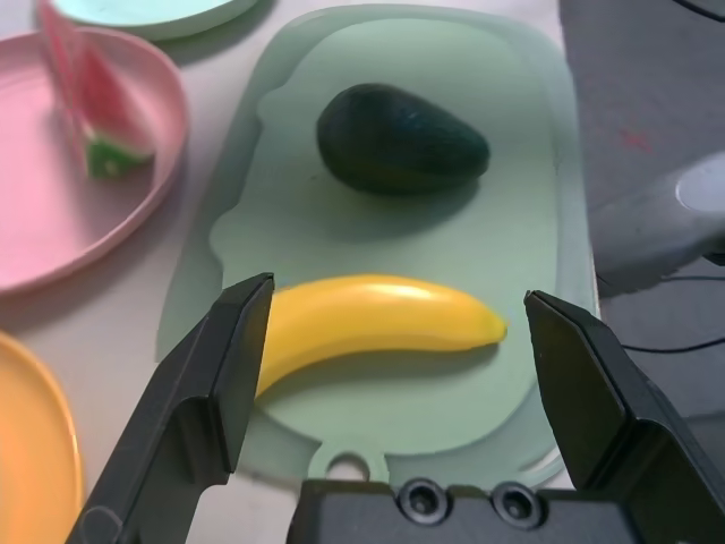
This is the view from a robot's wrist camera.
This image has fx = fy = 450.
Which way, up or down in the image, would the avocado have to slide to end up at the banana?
down

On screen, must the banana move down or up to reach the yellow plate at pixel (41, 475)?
down

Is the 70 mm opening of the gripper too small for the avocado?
no

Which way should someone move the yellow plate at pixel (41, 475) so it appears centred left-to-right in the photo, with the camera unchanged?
right

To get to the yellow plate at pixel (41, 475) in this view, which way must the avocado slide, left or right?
left

